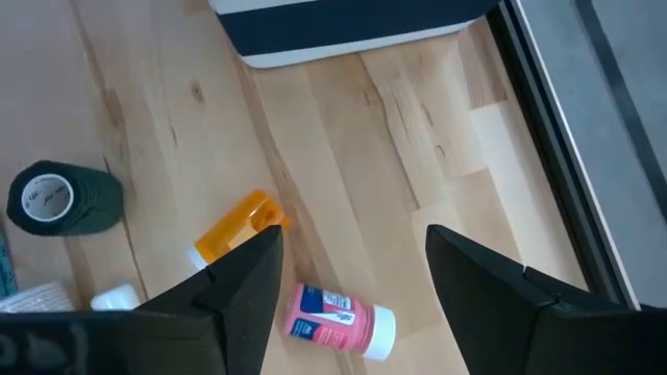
- How wide is the pink-labelled bottle at pixel 339,320, so I know how far to open the claw?
- ~38 mm
- In the actual world, the pink-labelled bottle at pixel 339,320 is how far from the black tape roll at pixel 63,198?
- ~206 mm
